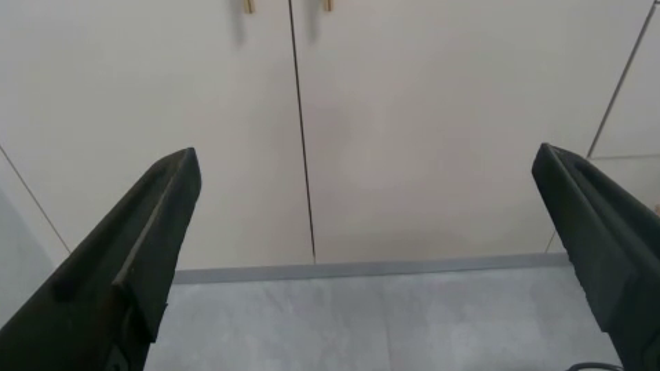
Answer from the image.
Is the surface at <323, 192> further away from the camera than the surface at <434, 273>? no
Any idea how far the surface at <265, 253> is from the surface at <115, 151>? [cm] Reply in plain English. Estimated: 29.7 cm.
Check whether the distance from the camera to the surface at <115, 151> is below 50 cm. no
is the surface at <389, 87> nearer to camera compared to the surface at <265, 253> yes
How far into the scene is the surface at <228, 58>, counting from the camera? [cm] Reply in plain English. Somewhere near 54.3 cm.
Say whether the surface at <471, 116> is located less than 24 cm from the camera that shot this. no
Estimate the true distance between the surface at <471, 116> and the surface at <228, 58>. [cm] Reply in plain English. 32.4 cm
